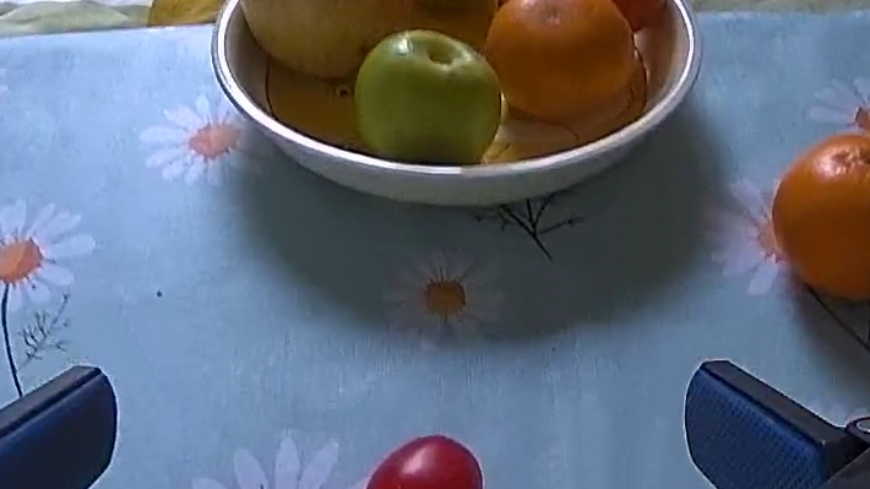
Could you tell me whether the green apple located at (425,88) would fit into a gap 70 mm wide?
Yes
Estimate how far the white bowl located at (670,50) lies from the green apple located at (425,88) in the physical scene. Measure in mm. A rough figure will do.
123
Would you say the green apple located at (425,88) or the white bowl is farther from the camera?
white bowl
